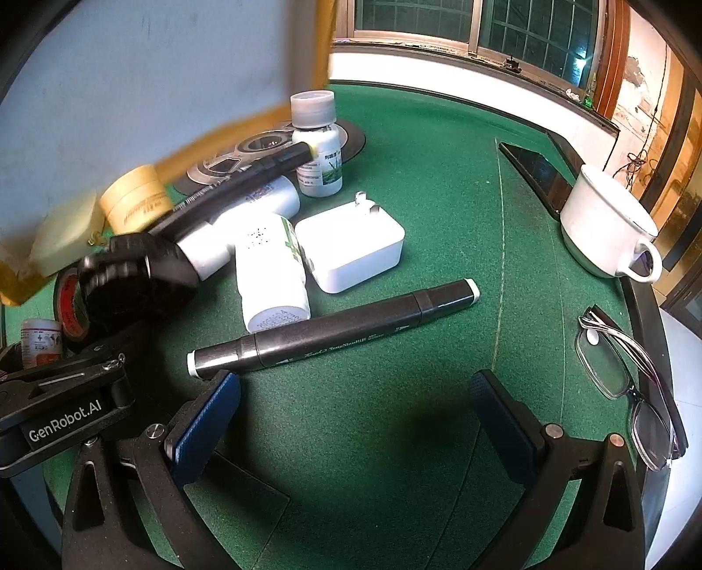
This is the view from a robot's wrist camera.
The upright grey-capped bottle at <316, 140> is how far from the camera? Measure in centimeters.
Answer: I'd estimate 15.3 cm.
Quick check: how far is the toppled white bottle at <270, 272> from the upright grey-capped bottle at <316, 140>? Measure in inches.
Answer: It's about 4.1 in.
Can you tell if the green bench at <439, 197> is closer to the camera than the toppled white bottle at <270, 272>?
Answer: no
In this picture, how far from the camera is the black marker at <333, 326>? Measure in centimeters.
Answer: It's about 11.2 cm away.
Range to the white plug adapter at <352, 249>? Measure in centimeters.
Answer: I'd estimate 12.2 cm.
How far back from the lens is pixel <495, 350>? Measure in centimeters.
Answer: Pixel <495, 350> sits about 12.1 cm away.
